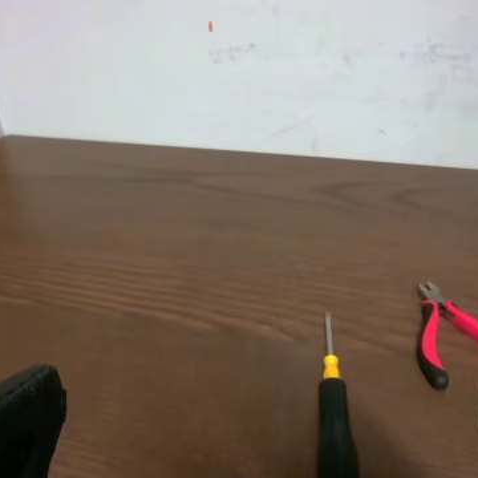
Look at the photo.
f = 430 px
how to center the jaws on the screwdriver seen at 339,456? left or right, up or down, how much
Right: 37 millimeters; down: 144 millimeters
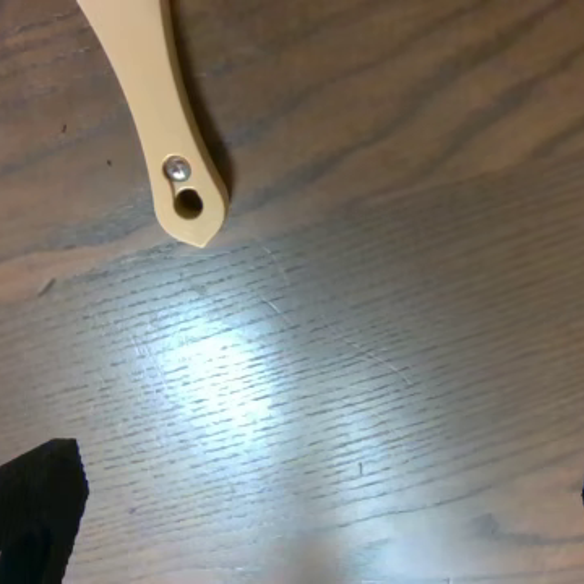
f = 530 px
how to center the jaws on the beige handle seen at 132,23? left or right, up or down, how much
Left: 62 millimeters; up: 79 millimeters
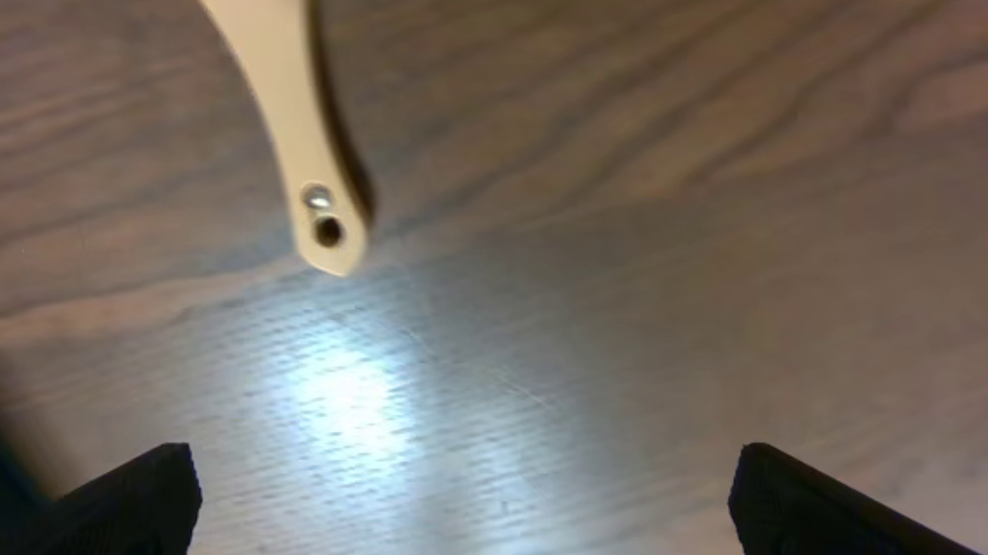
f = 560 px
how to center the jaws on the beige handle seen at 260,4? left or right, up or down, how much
Left: 60 millimeters; up: 78 millimeters
